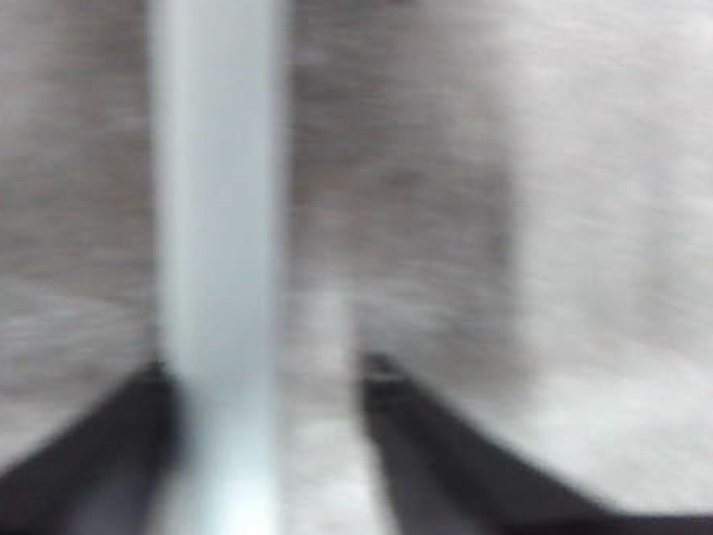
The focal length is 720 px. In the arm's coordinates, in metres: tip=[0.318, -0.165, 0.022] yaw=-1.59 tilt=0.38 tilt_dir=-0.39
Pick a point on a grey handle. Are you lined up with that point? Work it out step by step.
Grey handle: pixel (217, 167)
Going straight down, the gripper lands at: (275, 407)
Error right in the image ≈ -0.011 m
Error up in the image ≈ 0.041 m
Image right, in the arm's axes = (cos(yaw), sin(yaw)) = (cos(-1.59), sin(-1.59)) = (-0.019, -1.000)
Image up, in the arm's axes = (-sin(yaw), cos(yaw)) = (1.000, -0.019)
Move = error right × image right + error up × image up = -0.011 × (-0.019, -1.000) + 0.041 × (1.000, -0.019) = (0.041, 0.010) m
New position = tip + move = (0.318, -0.165) + (0.041, 0.010) = (0.359, -0.155) m
Distance to move = √(0.041² + 0.010²) = 0.042 m
Lined up (within 0.02 m)? 0.042 ≥ 0.02, so no
